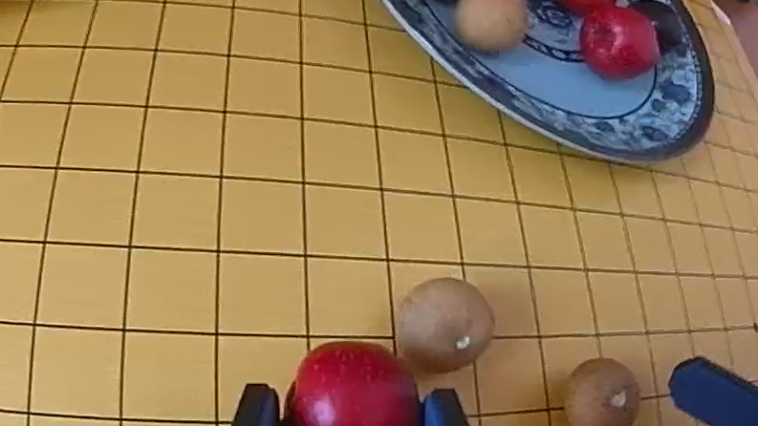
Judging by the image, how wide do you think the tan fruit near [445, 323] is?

about 1.0 inches

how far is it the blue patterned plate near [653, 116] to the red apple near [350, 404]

about 7.3 inches

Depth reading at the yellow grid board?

about 5.6 inches

